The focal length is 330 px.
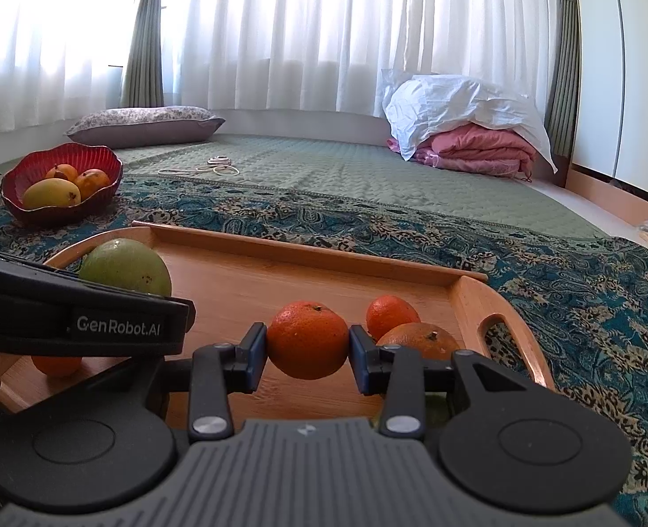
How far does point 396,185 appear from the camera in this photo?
30.78 inches

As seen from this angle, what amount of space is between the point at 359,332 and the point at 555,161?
68.68 inches

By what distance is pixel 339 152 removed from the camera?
48.11 inches

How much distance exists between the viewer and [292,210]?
46.8 cm

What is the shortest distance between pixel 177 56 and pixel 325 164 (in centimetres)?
122.4

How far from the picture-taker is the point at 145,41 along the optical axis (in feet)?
4.007

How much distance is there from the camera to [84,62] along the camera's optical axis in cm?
100.8

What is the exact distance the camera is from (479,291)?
0.858ft

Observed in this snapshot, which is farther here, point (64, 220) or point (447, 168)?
point (447, 168)

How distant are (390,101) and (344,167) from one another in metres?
0.678

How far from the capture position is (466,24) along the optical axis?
1221mm

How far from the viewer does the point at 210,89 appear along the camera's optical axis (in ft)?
4.855

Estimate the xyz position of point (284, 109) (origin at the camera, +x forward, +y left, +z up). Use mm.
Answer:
(1520, 190, 764)

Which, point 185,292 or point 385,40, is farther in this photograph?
point 385,40

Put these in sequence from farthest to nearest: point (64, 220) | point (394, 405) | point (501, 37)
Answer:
point (501, 37) > point (64, 220) > point (394, 405)

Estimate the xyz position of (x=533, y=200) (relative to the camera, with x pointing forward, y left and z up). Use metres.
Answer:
(0.860, -0.650, 0.187)

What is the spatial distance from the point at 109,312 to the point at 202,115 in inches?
53.18

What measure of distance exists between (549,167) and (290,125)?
1.330 meters

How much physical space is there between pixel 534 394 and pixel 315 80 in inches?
65.19

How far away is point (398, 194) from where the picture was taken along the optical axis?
0.669 metres

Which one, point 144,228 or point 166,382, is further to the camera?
point 144,228

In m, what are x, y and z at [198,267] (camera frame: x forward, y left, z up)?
(0.289, 0.114, -0.005)

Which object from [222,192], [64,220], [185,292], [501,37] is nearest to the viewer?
[185,292]
